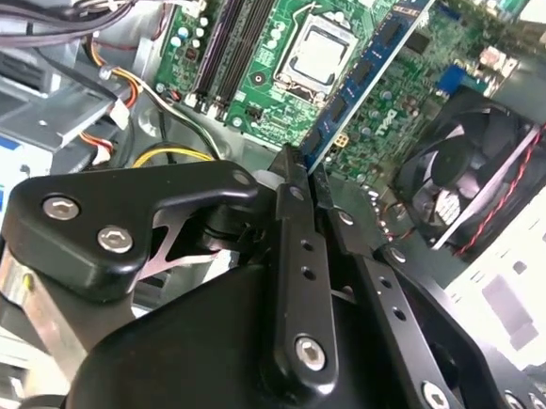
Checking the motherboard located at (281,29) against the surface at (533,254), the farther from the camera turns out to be the motherboard located at (281,29).
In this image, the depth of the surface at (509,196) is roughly 21 cm.
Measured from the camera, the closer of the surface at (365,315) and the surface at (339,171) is the surface at (365,315).
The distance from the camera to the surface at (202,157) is 33 cm.
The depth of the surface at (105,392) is 5 cm.
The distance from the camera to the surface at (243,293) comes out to 8 cm.
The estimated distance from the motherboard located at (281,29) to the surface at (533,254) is 24 cm.
